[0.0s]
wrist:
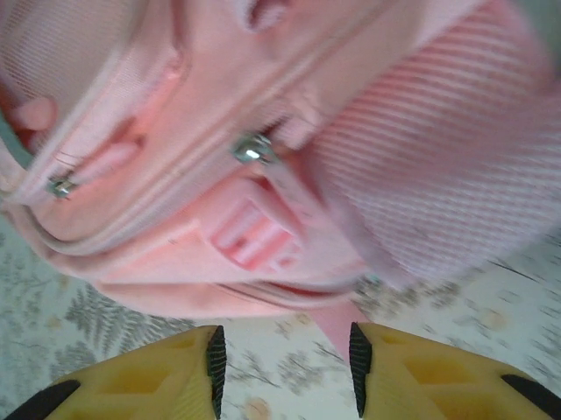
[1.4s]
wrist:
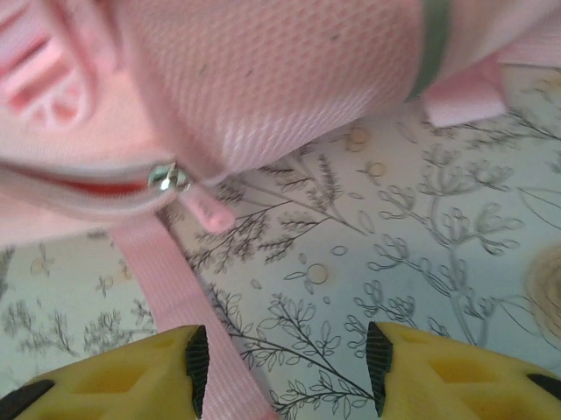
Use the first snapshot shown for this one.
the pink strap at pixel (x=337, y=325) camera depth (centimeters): 19.4
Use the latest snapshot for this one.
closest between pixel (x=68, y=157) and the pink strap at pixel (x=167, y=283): pixel (x=68, y=157)
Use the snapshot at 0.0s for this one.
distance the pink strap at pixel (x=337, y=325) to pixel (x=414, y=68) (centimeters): 14.0
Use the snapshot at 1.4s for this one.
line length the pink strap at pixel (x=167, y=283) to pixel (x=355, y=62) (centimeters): 12.8
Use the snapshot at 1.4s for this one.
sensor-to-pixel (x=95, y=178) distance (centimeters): 12.8
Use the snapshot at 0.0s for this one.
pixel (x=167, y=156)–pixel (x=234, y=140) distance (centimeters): 2.8
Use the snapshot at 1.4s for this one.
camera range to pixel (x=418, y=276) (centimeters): 13.6
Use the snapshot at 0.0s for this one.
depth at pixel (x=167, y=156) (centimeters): 12.7
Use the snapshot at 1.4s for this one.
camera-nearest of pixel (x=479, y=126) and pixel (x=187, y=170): pixel (x=187, y=170)
